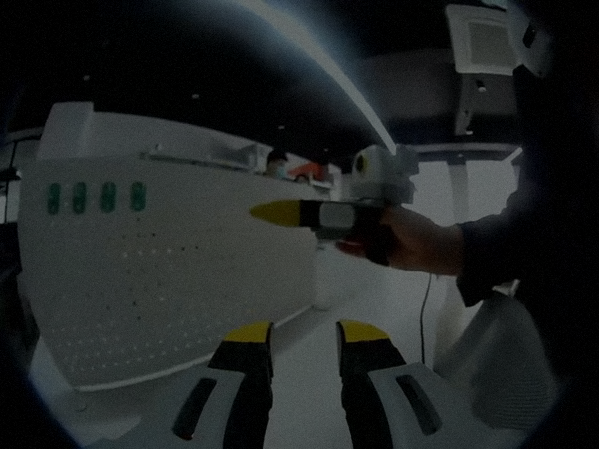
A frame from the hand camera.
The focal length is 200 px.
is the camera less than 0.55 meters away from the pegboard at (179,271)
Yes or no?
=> yes
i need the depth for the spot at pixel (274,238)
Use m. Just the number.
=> 0.461
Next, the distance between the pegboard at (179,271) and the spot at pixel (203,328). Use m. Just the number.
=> 0.120
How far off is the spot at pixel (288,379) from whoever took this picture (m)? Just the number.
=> 0.271
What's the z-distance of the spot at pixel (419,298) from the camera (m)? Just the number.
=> 0.551
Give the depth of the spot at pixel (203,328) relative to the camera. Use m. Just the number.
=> 0.304
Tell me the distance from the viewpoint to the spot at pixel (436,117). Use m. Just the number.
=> 2.738
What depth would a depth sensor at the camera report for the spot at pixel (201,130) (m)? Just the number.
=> 2.365
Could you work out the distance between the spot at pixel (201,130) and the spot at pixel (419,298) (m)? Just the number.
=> 3.070
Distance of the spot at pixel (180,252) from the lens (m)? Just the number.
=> 0.279
